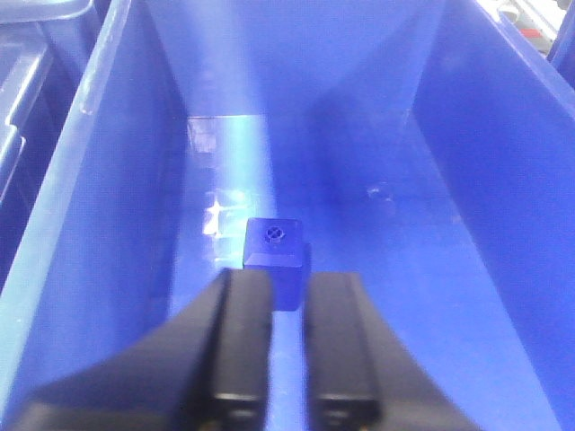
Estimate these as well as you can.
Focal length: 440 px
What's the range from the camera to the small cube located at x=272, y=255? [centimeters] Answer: 32.8 centimeters.
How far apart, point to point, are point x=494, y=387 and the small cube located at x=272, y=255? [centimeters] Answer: 19.2 centimeters.
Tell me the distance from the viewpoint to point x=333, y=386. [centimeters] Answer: 7.0 centimeters.
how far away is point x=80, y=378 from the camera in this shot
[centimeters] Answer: 6.5 centimeters.
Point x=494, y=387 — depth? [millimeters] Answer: 332 millimeters.
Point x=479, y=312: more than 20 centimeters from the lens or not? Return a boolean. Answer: True
